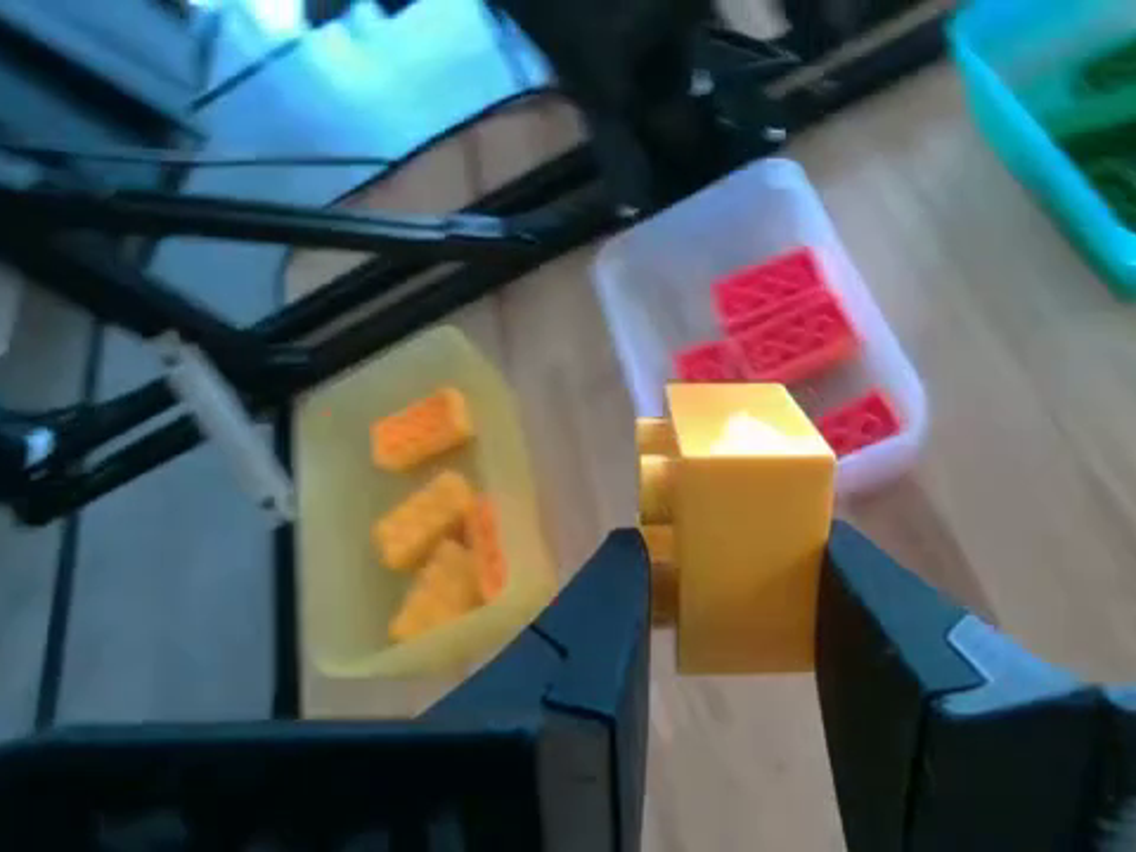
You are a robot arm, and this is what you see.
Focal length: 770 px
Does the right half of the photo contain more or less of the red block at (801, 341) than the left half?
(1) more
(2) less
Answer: 1
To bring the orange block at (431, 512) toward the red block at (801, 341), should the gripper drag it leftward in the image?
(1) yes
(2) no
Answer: 2
